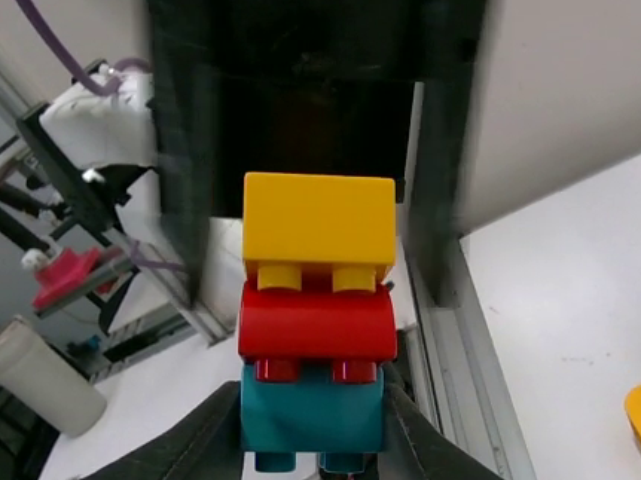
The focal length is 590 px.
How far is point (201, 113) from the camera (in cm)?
16.2
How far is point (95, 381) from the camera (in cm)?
98.6
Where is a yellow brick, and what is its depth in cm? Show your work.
Pixel: (319, 222)
Edge pixels: (244, 223), (394, 229)
Size in pixels = sqrt((394 - 244)^2 + (229 - 223)^2) = 150 px
Real size: about 3.1 cm
Distance from the camera = focal length * real size / size in pixels = 590 * 3.1 / 150 = 12.2 cm
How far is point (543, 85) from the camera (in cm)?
67.8
